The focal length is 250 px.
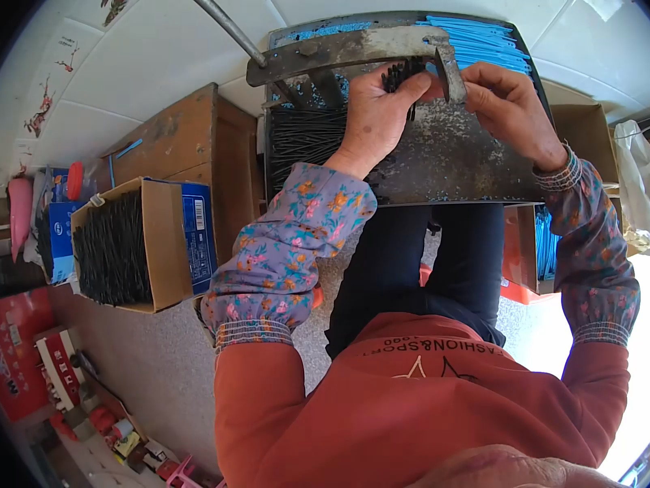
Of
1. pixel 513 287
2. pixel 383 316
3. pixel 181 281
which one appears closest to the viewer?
pixel 181 281

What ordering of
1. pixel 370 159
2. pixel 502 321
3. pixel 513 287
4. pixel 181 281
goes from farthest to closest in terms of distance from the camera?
pixel 502 321 > pixel 513 287 > pixel 181 281 > pixel 370 159

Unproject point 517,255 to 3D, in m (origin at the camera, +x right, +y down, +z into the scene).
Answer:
(0.446, 0.027, 0.452)

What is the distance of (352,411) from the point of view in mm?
152

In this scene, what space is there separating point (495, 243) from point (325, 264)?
0.72 metres

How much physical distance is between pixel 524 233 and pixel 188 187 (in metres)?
0.66

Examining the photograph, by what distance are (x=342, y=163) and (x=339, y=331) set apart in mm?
331

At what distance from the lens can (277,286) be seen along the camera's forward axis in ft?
0.85

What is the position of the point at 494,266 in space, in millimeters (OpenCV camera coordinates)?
(313, 41, 385)

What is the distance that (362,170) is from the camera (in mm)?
234

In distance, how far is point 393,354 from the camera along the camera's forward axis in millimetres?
232

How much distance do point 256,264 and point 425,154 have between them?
0.779 feet

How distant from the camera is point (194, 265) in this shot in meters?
0.37

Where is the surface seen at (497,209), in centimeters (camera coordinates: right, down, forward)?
(30.1, -6.2, 36.0)

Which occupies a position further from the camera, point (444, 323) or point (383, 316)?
point (383, 316)

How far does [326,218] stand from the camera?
238mm

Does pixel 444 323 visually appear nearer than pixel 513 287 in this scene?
Yes

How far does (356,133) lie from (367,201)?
0.07m

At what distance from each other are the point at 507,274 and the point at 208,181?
0.72 m

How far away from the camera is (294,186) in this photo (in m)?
0.23

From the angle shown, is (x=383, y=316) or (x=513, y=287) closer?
(x=383, y=316)

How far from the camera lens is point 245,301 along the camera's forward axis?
22.9 centimetres

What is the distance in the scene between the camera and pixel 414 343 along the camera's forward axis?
239mm
